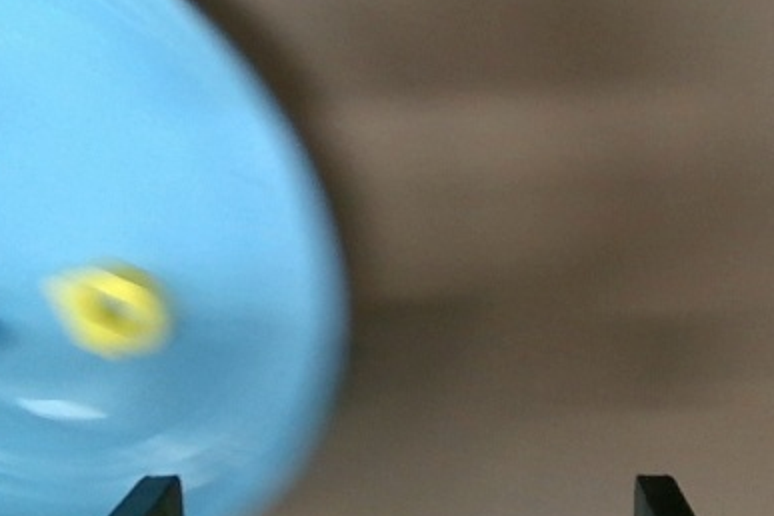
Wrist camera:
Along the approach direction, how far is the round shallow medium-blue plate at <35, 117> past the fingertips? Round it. 0.04 m.
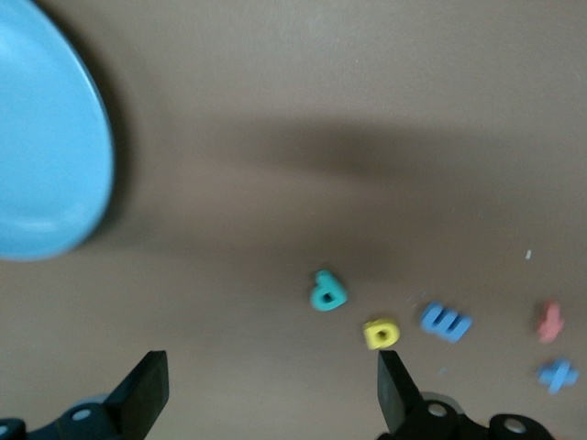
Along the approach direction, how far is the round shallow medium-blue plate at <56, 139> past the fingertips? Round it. 0.10 m.
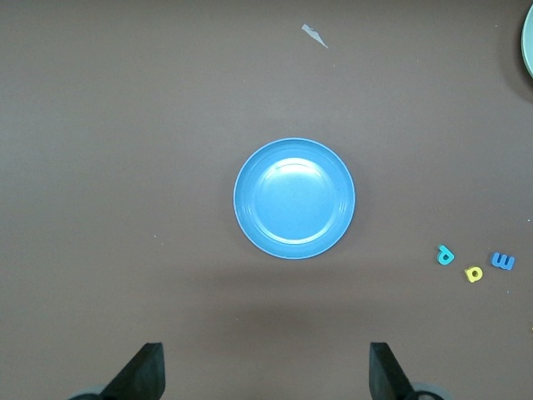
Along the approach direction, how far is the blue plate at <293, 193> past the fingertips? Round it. 0.42 m.
